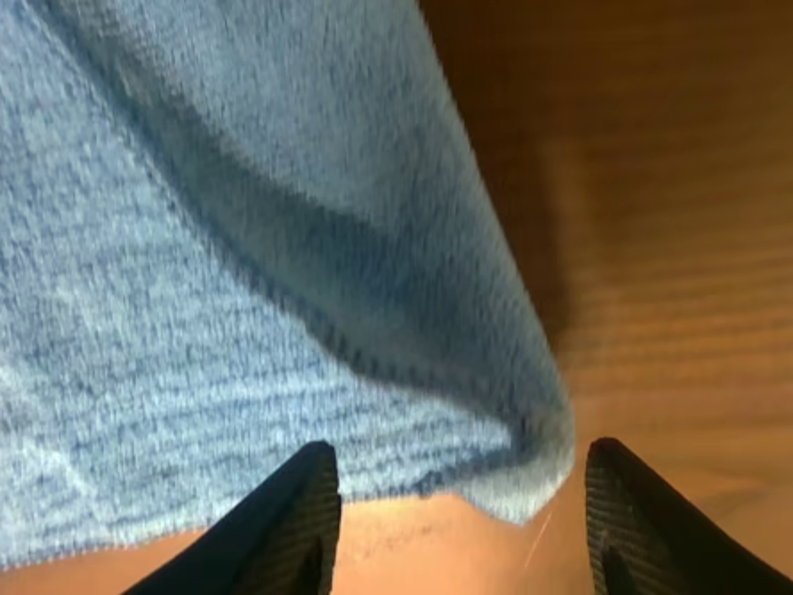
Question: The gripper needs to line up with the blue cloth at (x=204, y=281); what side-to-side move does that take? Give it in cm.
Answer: The lateral move that lines the hand up with the blue cloth at (x=204, y=281) is 4.8 cm to the left.

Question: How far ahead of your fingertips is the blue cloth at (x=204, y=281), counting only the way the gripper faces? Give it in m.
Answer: The along-axis distance from the fingertips to the blue cloth at (x=204, y=281) works out to 0.028 m.

